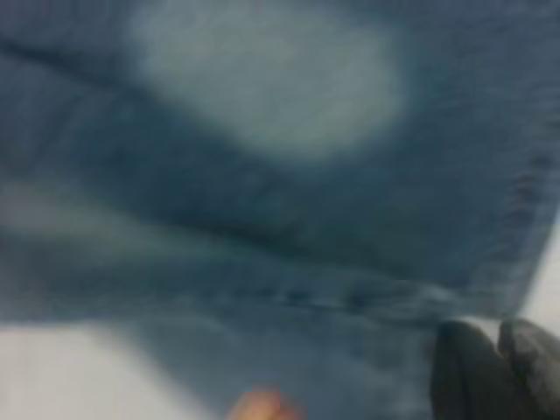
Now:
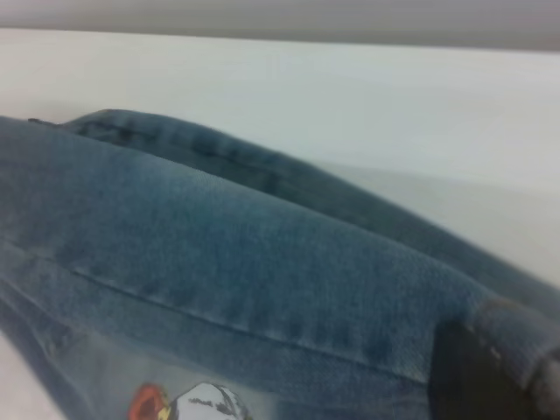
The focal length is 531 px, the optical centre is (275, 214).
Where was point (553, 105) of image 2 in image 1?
out of view
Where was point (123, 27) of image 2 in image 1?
out of view
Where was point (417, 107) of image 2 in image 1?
out of view
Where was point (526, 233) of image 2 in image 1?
out of view
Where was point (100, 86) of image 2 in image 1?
out of view
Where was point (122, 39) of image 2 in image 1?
out of view
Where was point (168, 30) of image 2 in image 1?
out of view
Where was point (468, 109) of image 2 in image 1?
out of view
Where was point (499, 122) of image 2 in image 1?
out of view
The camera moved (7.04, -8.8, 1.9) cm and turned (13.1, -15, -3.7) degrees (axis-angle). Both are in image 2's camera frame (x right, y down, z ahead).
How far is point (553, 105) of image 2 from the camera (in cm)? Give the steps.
Match in image 1: out of view, so can't triangulate
Depth by eye ≈ 32.6 cm
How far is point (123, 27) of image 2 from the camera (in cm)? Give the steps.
Match in image 1: out of view, so can't triangulate
Depth by eye ≈ 61.1 cm
